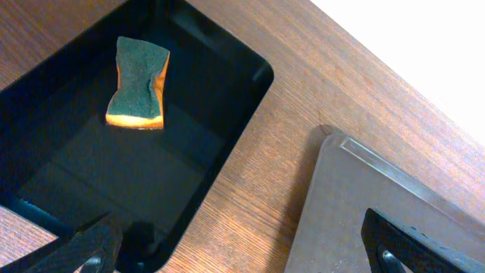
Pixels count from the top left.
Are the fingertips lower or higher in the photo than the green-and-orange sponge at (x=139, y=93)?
lower
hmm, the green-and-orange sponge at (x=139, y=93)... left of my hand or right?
left
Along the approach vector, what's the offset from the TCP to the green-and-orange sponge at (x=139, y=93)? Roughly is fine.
17 cm
